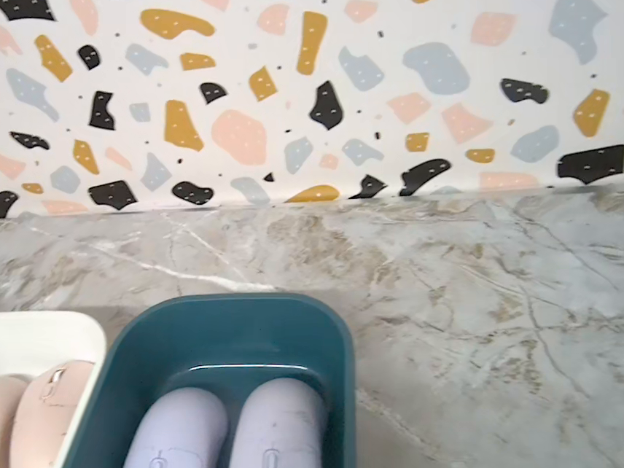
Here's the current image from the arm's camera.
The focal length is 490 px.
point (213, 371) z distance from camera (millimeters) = 359
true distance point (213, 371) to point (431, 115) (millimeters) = 300
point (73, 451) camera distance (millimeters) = 254
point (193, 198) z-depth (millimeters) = 565
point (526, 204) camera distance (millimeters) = 482
